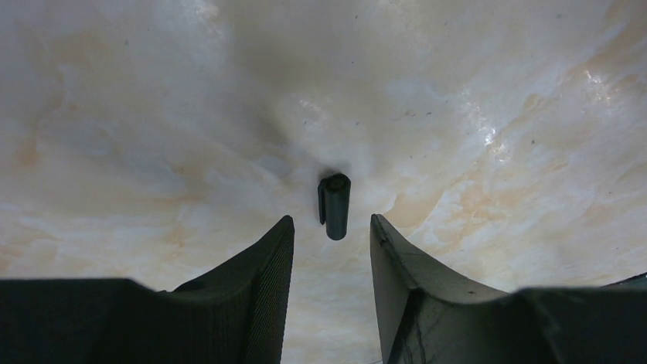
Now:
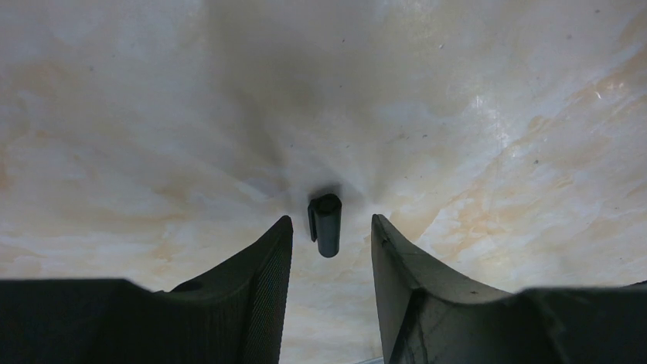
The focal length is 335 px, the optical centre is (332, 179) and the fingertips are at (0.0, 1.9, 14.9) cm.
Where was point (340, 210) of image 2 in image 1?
[348, 191]
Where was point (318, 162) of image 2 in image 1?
[327, 141]
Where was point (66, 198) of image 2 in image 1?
[88, 176]
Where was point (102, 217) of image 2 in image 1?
[121, 197]
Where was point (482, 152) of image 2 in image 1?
[482, 131]
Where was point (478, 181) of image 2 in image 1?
[478, 162]
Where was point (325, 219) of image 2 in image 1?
[335, 196]
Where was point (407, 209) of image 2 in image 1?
[412, 191]
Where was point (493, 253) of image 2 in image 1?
[494, 240]
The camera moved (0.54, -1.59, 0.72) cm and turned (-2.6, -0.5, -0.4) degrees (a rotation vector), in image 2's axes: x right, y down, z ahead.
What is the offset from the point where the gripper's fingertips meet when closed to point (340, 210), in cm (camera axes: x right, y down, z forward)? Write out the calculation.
Same point in image 1: (348, 191)
Lens distortion: small
Corrected for the turn = (348, 191) rotated by (2.6, 0.5, 0.4) degrees = (351, 176)
Disparity in y = 176 - 210 = -34 px
Pixels from centre = 176 - 179 = -3 px
Depth = (focal length * move down - pixels from centre * move ahead) / disparity = (335 * (-1.59) - (-3) * 0.72) / (-34) = (-532.65 - (-2.16)) / (-34) = -530.49 / (-34) = 15.6 cm
Right of the camera = (x - centre x) * depth / focal length = (340 - 332) * 15.6 / 335 = 0.4 cm
Down from the camera = (y - centre y) * depth / focal length = (210 - 179) * 15.6 / 335 = 1.4 cm
From the fingertips = (right, down, depth) - fingertips = (0.4, 1.4, 15.6) - (0.0, 1.9, 14.9) = (0.4, -0.5, 0.7) cm
Between the fingers? maybe
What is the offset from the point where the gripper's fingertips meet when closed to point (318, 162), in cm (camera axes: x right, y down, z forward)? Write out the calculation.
Same point in image 1: (327, 141)
Lens distortion: small
Corrected for the turn = (327, 141) rotated by (2.6, 0.5, 0.4) degrees = (330, 125)
Disparity in y = 125 - 162 = -37 px
Pixels from centre = 125 - 179 = -54 px
Depth = (focal length * move down - pixels from centre * move ahead) / disparity = (335 * (-1.59) - (-54) * 0.72) / (-37) = (-532.65 - (-38.88)) / (-37) = -493.77 / (-37) = 13.3 cm
Right of the camera = (x - centre x) * depth / focal length = (318 - 332) * 13.3 / 335 = -0.6 cm
Down from the camera = (y - centre y) * depth / focal length = (162 - 179) * 13.3 / 335 = -0.7 cm
From the fingertips = (right, down, depth) - fingertips = (-0.6, -0.7, 13.3) - (0.0, 1.9, 14.9) = (-0.6, -2.6, -1.6) cm
Between the fingers? no
